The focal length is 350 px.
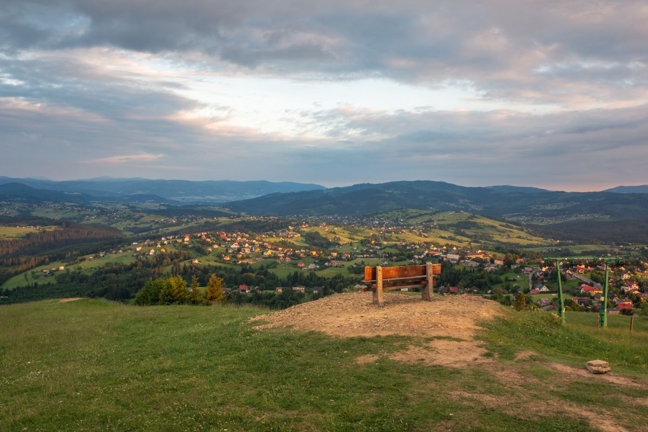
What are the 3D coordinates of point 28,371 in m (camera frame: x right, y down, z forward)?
(-11.04, 5.80, 12.91)

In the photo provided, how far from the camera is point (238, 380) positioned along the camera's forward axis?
9734 millimetres

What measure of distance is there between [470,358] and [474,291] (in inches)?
2326

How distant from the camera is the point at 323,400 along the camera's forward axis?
7.98 metres

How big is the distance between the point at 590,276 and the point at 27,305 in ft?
233

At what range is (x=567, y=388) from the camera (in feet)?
25.4

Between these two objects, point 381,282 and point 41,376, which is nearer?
point 41,376

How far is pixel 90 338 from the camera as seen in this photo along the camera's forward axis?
17500 mm

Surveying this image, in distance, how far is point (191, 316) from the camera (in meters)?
22.4

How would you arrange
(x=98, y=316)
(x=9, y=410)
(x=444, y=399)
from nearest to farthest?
(x=444, y=399), (x=9, y=410), (x=98, y=316)

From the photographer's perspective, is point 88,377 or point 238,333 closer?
point 88,377

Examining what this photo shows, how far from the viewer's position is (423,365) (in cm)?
945

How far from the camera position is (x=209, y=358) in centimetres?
1196

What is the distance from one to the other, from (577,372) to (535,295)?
49.1 metres

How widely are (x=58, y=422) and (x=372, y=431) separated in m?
7.46

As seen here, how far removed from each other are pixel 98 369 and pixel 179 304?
1973 cm

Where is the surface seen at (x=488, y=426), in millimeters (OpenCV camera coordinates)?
(2976, 3807, 6262)

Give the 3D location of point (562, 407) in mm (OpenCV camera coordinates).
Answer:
(4749, 3804, 6875)

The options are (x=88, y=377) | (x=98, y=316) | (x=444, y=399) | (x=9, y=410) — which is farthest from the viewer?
(x=98, y=316)

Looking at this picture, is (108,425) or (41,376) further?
(41,376)

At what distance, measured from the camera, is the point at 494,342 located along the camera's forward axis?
11.2m

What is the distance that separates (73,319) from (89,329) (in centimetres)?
521

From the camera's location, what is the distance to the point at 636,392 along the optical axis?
755 cm
